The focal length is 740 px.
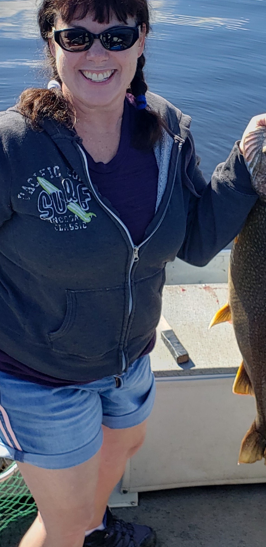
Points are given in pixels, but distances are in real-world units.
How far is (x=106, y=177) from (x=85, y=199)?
13 cm

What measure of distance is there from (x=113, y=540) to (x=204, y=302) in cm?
122

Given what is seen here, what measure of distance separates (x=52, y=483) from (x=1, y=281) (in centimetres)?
69

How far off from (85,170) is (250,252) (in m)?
0.67

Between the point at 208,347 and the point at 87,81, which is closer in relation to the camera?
the point at 87,81

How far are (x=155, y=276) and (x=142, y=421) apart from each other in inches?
26.1

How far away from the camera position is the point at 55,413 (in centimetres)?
247

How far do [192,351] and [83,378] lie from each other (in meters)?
1.18

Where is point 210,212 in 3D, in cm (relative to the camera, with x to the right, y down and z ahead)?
(26, -21, 250)

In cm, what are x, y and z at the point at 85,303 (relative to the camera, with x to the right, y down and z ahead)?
(-15, 9, 234)

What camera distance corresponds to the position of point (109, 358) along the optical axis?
8.25 feet

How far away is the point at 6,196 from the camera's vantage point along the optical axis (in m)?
2.18

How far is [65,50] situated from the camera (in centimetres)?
221

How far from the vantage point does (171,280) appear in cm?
441

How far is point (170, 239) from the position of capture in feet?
7.88

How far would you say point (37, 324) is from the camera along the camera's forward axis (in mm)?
2381

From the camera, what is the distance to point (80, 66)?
2222 millimetres

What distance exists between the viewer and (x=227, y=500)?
13.0ft

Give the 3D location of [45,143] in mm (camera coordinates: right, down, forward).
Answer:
(-266, -392, 2219)

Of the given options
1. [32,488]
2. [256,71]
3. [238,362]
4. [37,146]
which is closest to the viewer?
[37,146]

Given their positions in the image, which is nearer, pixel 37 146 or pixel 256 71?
pixel 37 146

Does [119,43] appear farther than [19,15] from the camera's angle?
No

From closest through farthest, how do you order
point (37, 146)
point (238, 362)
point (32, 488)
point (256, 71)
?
point (37, 146) → point (32, 488) → point (238, 362) → point (256, 71)
